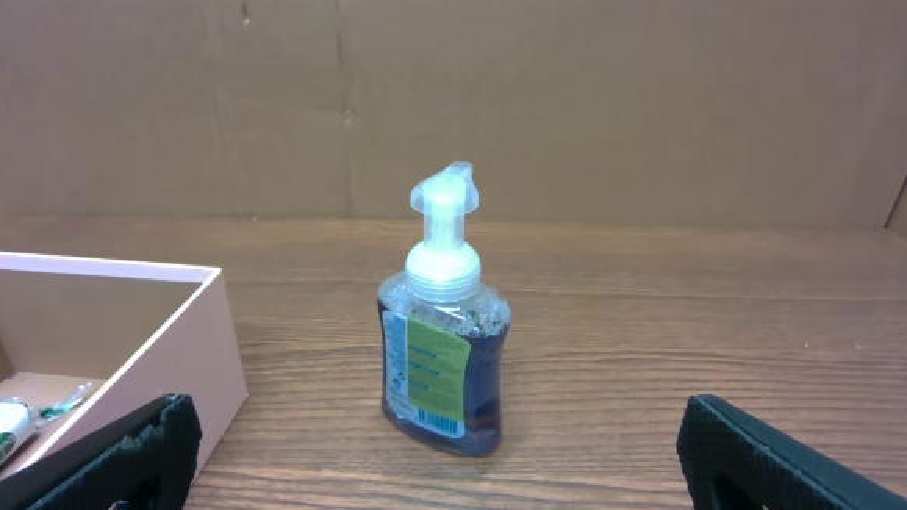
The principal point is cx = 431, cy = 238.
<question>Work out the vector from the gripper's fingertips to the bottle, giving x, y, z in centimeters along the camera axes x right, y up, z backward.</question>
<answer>[0.7, -0.6, -18.1]</answer>
